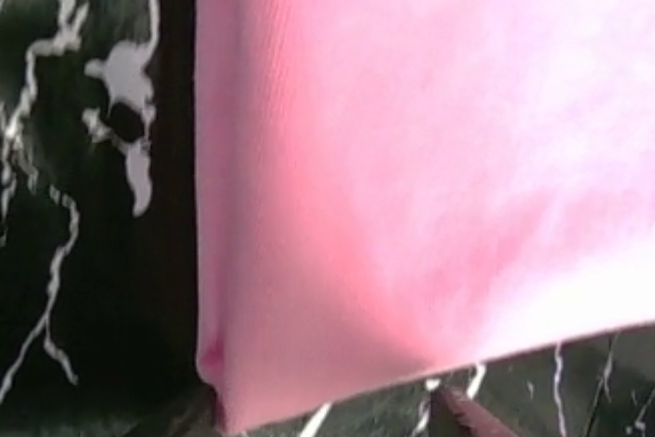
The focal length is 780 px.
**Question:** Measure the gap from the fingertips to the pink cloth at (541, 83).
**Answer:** 7.5 centimetres

